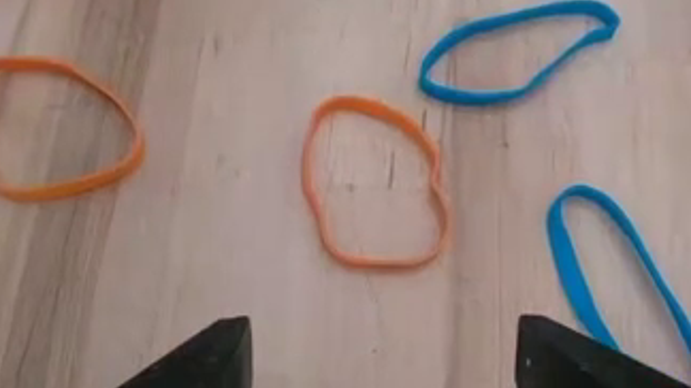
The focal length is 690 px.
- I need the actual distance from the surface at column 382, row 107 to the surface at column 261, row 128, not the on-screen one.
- 4.3 cm.
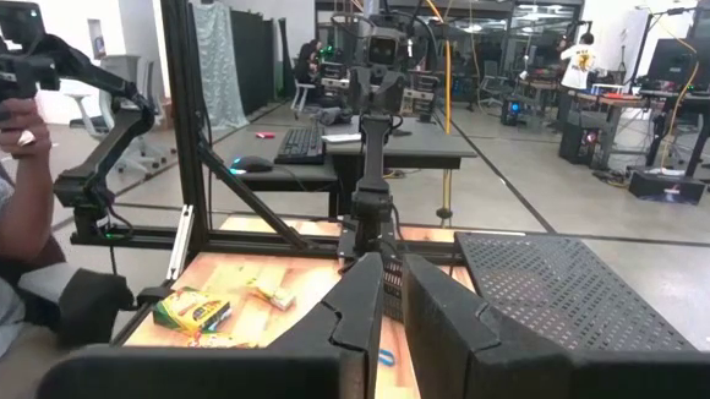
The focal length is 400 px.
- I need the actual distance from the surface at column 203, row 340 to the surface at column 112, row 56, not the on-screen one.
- 370.2 cm.
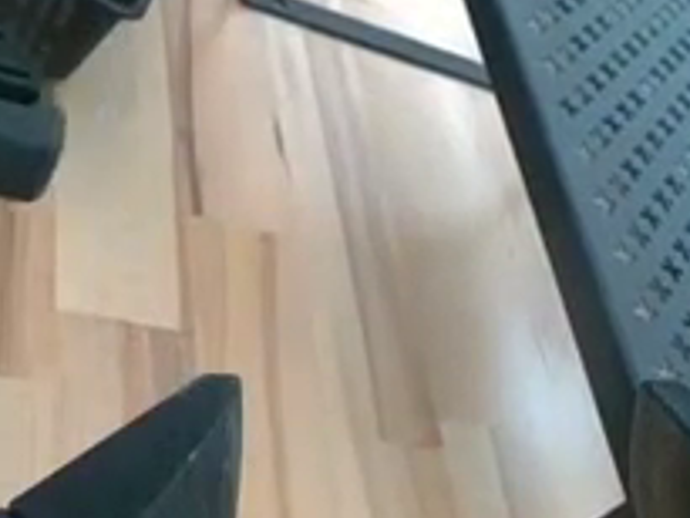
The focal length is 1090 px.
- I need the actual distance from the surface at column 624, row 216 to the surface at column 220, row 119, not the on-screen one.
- 19.9 cm.
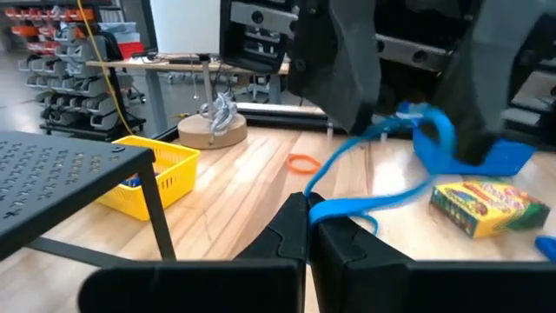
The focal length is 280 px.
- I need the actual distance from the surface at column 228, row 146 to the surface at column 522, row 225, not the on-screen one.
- 45.2 cm.
